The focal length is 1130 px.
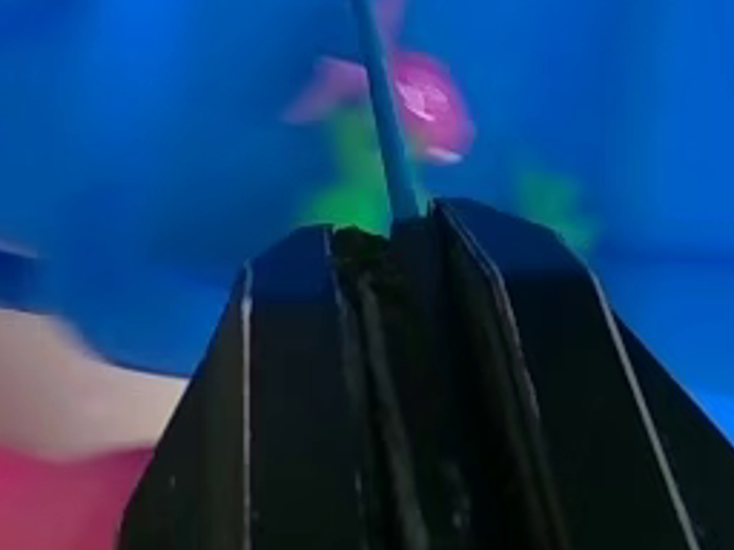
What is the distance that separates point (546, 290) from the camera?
2.84 inches

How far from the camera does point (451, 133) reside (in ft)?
0.722

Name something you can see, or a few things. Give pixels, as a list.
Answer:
- small net [388,124]

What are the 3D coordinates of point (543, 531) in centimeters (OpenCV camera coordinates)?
(0.9, 1.3, 6.0)

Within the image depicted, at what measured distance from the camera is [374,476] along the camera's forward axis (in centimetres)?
6.4

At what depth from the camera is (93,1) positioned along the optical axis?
129 millimetres

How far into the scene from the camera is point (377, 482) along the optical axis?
0.064 meters

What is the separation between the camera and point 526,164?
0.240 meters

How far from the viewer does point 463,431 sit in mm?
68

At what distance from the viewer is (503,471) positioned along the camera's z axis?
6.4cm
